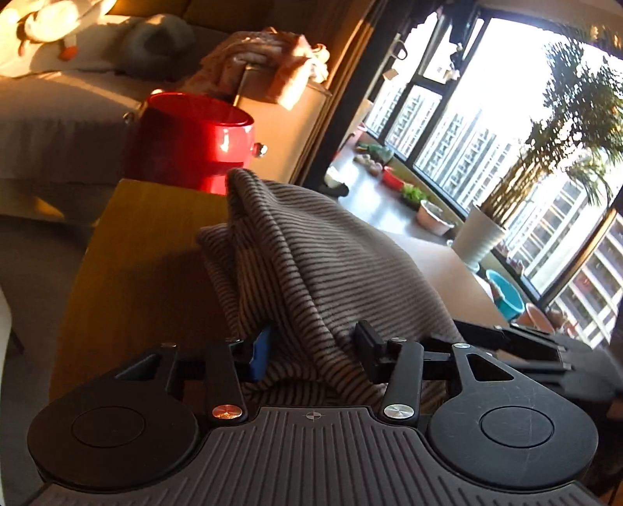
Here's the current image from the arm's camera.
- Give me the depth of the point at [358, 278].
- 175 mm
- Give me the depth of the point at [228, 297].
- 163 mm
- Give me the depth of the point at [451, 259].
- 467 mm
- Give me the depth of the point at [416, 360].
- 88 mm
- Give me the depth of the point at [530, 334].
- 200 mm
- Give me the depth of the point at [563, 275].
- 1408 mm
